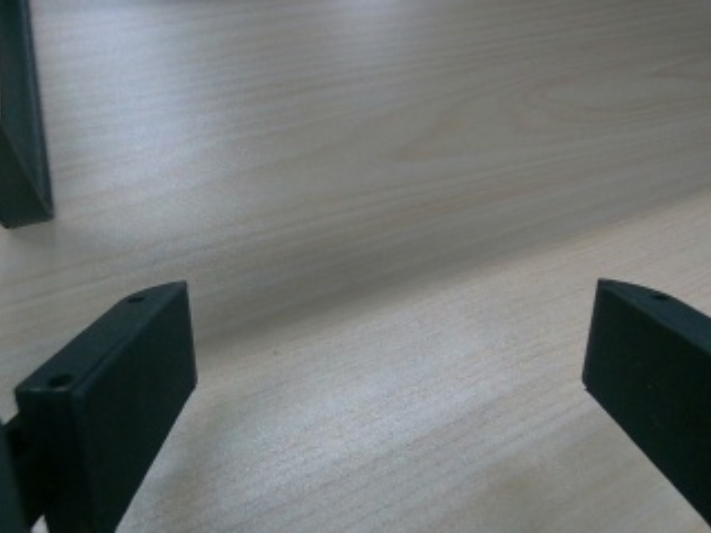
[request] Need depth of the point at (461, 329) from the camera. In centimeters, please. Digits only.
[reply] 20.2
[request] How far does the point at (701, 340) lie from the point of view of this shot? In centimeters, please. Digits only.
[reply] 7.7
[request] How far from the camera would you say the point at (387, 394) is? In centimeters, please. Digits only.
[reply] 18.0
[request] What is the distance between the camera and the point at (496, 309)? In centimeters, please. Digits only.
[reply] 21.0
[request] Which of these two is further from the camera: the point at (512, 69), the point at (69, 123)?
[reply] point at (512, 69)
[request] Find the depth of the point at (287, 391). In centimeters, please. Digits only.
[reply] 17.6
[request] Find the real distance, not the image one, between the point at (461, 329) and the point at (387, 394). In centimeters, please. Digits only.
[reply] 4.4
